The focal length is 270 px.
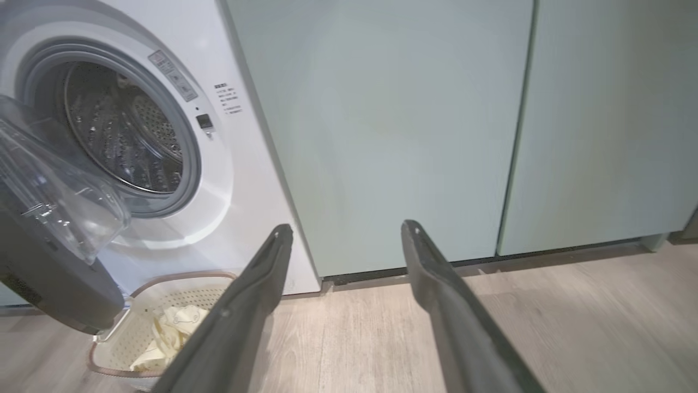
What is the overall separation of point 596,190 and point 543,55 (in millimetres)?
306

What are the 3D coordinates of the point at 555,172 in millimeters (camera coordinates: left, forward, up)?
(-388, 487, 45)

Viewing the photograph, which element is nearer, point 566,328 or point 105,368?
point 105,368

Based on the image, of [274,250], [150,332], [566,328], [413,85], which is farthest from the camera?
[150,332]

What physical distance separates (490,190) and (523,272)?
12.02 inches

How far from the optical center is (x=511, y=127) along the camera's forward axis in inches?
17.46

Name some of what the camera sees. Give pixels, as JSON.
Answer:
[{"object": "drum", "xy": [125, 136]}]

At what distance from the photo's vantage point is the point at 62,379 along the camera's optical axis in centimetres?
62.6

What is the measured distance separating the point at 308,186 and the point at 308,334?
355mm

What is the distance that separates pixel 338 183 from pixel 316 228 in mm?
122

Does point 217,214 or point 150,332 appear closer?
point 217,214

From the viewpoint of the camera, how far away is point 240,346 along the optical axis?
2.52 inches

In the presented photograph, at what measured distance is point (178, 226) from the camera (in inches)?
23.06

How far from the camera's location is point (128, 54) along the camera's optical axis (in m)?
0.395

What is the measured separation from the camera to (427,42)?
37.3 centimetres

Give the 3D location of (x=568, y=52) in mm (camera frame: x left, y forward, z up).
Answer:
(-324, 374, 212)

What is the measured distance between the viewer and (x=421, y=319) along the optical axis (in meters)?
0.608

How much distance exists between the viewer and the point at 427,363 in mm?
523
